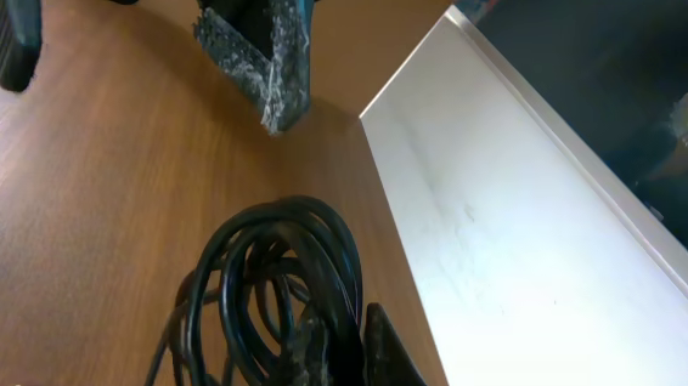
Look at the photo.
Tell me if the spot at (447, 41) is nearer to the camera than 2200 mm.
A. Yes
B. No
A
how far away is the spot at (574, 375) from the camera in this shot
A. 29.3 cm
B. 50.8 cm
B
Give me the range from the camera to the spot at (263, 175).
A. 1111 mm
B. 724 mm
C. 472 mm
B
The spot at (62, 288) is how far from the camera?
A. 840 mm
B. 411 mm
B
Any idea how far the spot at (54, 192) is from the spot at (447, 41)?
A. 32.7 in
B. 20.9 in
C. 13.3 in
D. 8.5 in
A
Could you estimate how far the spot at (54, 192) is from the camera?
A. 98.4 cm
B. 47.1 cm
B
